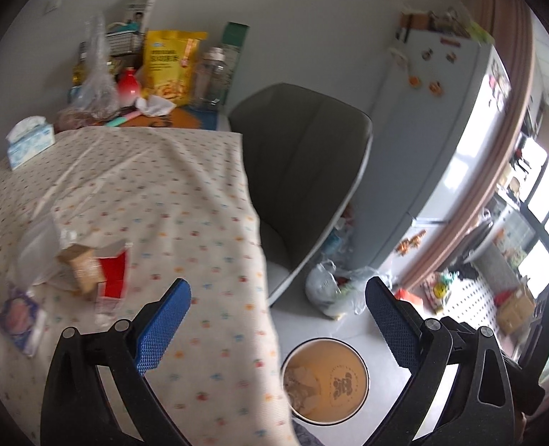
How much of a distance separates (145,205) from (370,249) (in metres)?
1.02

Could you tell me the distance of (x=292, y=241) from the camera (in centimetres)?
67.0

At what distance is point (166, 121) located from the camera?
0.51m

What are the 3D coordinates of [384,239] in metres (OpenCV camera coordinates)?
(0.519, 0.078, 0.945)

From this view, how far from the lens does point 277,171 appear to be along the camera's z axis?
2.286ft

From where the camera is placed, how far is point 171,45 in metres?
0.48

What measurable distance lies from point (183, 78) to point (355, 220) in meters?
1.04

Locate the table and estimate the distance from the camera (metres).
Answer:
(152, 190), 0.281 metres

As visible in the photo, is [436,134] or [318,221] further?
[436,134]

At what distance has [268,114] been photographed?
645 millimetres

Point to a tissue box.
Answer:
(29, 141)

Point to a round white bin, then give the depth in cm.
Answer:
(325, 381), 56.8 cm

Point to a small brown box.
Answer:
(82, 270)

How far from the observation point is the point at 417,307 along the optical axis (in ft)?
3.39

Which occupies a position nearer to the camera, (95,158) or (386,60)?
(95,158)

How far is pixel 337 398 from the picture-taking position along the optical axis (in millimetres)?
476

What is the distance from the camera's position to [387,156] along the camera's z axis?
90.3 centimetres

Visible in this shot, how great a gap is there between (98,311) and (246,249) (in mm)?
176

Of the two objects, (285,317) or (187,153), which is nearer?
(187,153)

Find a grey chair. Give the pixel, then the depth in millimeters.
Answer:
[302, 168], 640 millimeters

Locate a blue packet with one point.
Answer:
(20,322)

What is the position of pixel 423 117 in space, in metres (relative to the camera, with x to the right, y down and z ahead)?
(0.618, -0.433, 0.676)

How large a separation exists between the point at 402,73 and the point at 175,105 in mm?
977
